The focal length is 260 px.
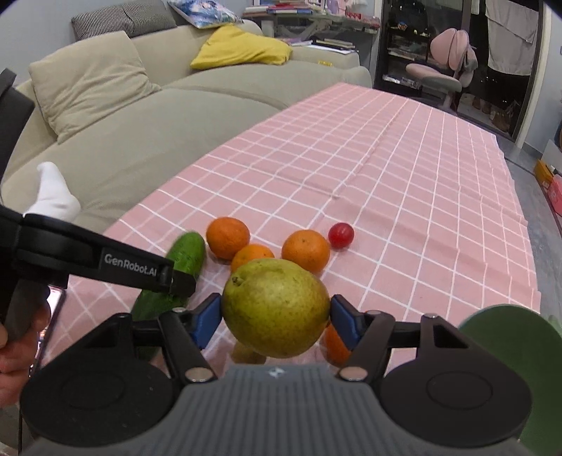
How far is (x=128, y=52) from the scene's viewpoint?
2.239 ft

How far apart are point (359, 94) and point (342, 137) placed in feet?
1.259

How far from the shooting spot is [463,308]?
0.745 ft

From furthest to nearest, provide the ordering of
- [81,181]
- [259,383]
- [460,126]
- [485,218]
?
[460,126]
[81,181]
[485,218]
[259,383]

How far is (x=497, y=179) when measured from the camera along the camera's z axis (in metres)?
0.417

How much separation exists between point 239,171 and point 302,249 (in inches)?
8.22

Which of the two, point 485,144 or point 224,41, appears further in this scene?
point 224,41

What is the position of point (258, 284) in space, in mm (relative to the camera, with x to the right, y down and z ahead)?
(-9, 22, 120)

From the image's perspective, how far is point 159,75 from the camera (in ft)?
2.910

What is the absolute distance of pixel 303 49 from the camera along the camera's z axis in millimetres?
1191

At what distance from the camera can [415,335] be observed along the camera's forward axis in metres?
0.078

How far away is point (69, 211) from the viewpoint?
33.7cm

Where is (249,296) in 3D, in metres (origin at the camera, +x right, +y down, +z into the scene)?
(-0.013, 0.028, 0.118)

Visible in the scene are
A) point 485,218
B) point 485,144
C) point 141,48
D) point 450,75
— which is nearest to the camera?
point 485,218

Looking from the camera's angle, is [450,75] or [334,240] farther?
[450,75]

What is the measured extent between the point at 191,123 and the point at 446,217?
0.553 m

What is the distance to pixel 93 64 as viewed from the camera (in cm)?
57.1

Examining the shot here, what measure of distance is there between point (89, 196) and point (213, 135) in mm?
284

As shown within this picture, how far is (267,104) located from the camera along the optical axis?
681 mm

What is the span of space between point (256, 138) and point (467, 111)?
10.310ft

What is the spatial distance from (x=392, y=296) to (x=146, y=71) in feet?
3.779

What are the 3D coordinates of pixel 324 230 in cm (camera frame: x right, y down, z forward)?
(5.4, -0.7, 30.6)

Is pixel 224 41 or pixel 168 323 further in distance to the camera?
pixel 224 41
